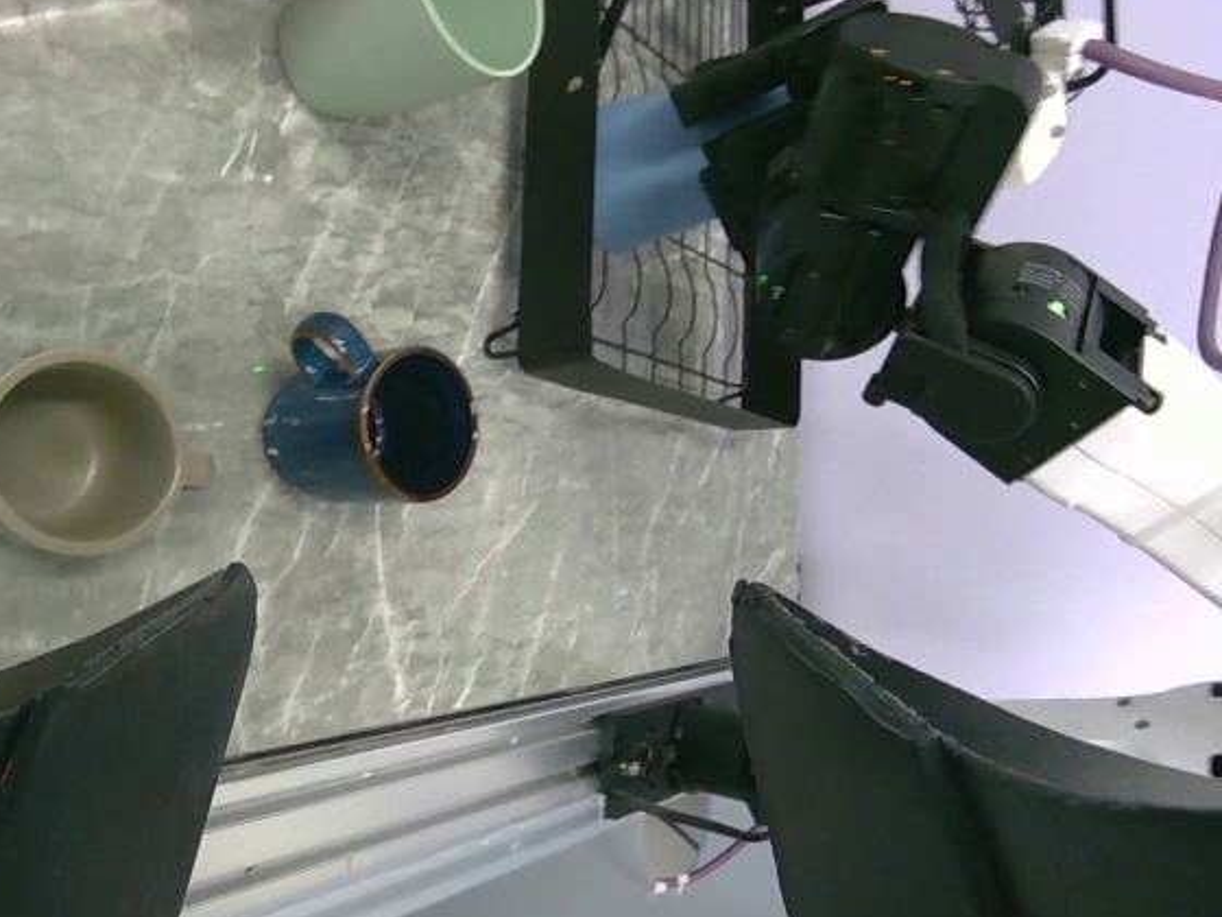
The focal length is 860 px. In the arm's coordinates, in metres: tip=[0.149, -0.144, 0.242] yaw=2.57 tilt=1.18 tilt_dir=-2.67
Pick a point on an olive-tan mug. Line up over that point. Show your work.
Olive-tan mug: pixel (66, 450)
Where the gripper would land: (47, 552)
Offset right in the picture ≈ 0.021 m
Offset up in the picture ≈ 0.035 m
Picture right, in the arm's axes = (cos(yaw), sin(yaw)) = (cos(2.57), sin(2.57)) = (-0.841, 0.541)
Picture up, in the arm's axes = (-sin(yaw), cos(yaw)) = (-0.541, -0.841)
Move = offset right * picture right + offset up * picture up = 0.021 * (-0.841, 0.541) + 0.035 * (-0.541, -0.841) = (-0.037, -0.018) m
Goal = tip + move = (0.149, -0.144) + (-0.037, -0.018) = (0.112, -0.162) m
Distance to move = sqrt((-0.037)^2 + (-0.018)^2) = 0.041 m
Already lined up (within 0.02 m)? 0.041 >= 0.02, so no
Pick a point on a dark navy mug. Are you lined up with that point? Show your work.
Dark navy mug: pixel (365, 424)
Where the gripper would land: (47, 552)
Offset right in the picture ≈ 0.101 m
Offset up in the picture ≈ 0.048 m
Picture right, in the arm's axes = (cos(yaw), sin(yaw)) = (cos(2.57), sin(2.57)) = (-0.841, 0.541)
Picture up, in the arm's axes = (-sin(yaw), cos(yaw)) = (-0.541, -0.841)
Move = offset right * picture right + offset up * picture up = 0.101 * (-0.841, 0.541) + 0.048 * (-0.541, -0.841) = (-0.111, 0.014) m
Goal = tip + move = (0.149, -0.144) + (-0.111, 0.014) = (0.038, -0.130) m
Distance to move = sqrt((-0.111)^2 + 0.014^2) = 0.112 m
Lined up (within 0.02 m)? 0.112 >= 0.02, so no
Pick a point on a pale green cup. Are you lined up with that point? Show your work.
Pale green cup: pixel (385, 31)
Where the gripper would land: (47, 552)
Offset right in the picture ≈ 0.105 m
Offset up in the picture ≈ 0.205 m
Picture right, in the arm's axes = (cos(yaw), sin(yaw)) = (cos(2.57), sin(2.57)) = (-0.841, 0.541)
Picture up, in the arm's axes = (-sin(yaw), cos(yaw)) = (-0.541, -0.841)
Move = offset right * picture right + offset up * picture up = 0.105 * (-0.841, 0.541) + 0.205 * (-0.541, -0.841) = (-0.199, -0.116) m
Goal = tip + move = (0.149, -0.144) + (-0.199, -0.116) = (-0.050, -0.260) m
Distance to move = sqrt((-0.199)^2 + (-0.116)^2) = 0.230 m
Lined up (within 0.02 m)? 0.230 >= 0.02, so no
